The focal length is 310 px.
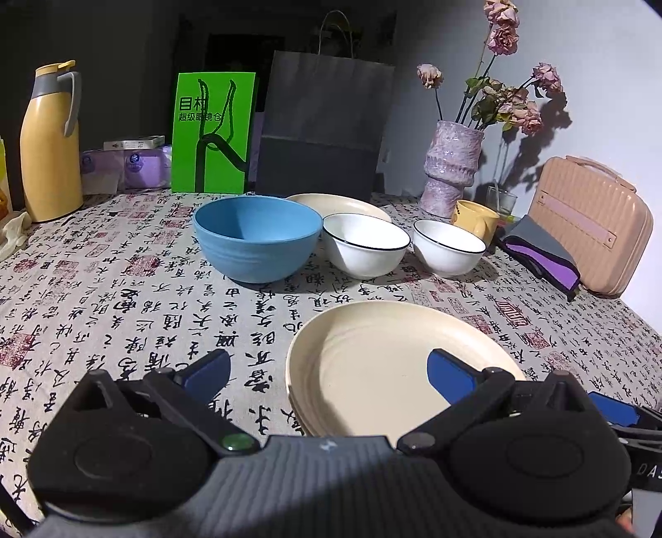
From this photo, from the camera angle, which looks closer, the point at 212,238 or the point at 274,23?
the point at 212,238

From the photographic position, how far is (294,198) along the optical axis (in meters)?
0.589

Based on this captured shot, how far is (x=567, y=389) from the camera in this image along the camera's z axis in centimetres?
7.5

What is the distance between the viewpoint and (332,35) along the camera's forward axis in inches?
97.74

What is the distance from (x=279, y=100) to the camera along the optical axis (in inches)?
22.54

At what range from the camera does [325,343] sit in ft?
0.883

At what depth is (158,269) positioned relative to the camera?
0.344 m

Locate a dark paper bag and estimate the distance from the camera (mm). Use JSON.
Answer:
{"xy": [323, 137], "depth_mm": 607}

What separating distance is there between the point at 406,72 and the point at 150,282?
6.718 ft

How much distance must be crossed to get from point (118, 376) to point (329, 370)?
0.180 m

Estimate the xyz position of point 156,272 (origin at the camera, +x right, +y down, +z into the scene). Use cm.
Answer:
(-21.3, -0.5, 33.9)

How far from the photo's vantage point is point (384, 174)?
2.015 meters

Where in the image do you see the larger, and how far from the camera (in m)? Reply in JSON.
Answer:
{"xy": [366, 250], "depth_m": 0.345}

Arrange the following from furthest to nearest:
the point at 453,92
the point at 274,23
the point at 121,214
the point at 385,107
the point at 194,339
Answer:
the point at 274,23, the point at 453,92, the point at 385,107, the point at 121,214, the point at 194,339

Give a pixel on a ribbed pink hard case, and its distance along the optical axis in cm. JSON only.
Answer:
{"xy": [588, 224], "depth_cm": 48.7}

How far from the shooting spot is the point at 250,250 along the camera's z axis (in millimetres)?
287

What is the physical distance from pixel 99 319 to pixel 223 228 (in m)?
0.197

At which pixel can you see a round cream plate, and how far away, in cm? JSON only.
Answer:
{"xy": [372, 364], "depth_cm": 26.5}

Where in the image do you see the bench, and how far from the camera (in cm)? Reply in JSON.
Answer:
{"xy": [124, 298], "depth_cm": 28.3}

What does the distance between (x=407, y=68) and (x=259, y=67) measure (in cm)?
313.0

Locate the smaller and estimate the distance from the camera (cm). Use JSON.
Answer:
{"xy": [449, 248], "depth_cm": 39.1}

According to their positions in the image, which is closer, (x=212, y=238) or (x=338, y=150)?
(x=212, y=238)

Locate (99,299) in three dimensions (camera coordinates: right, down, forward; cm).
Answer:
(-25.3, 2.6, 27.2)
